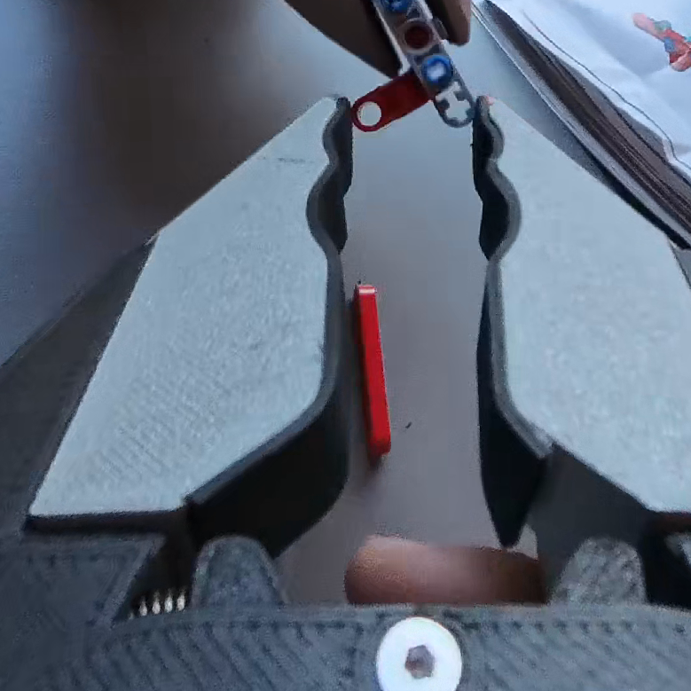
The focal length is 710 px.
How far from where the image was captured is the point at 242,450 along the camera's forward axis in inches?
2.91

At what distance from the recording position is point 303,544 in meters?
0.168

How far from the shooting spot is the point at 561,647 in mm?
56

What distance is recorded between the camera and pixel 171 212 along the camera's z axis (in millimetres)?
179
